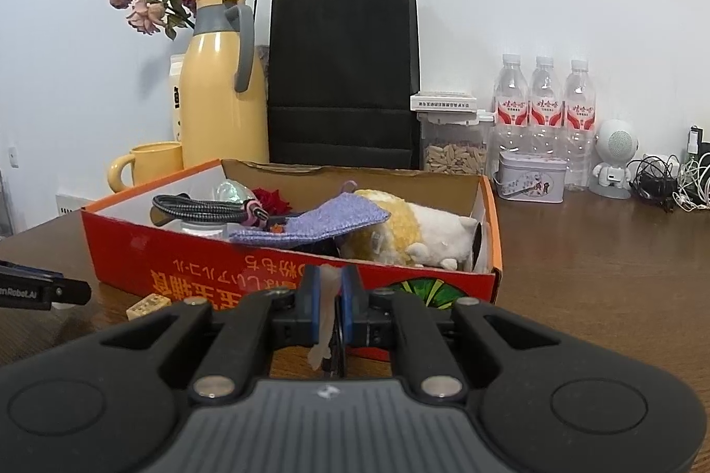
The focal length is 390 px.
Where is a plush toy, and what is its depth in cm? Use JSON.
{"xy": [412, 230], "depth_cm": 25.7}
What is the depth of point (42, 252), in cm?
36.1
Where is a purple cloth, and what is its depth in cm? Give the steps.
Position in the image: (329, 220)
Edge pixels: (244, 245), (374, 204)
Size in the image = √((374 − 244)² + (245 − 204)²) = 136 px
Real size ≈ 8.6 cm
Depth = focal length × real size ÷ size in the image = 390 × 8.6 ÷ 136 = 24.7 cm
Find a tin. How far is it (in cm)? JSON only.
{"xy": [531, 177], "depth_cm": 52.2}
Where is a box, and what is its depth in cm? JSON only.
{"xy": [225, 274], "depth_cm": 24.1}
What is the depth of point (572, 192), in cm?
56.9
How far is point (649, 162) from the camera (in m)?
0.506
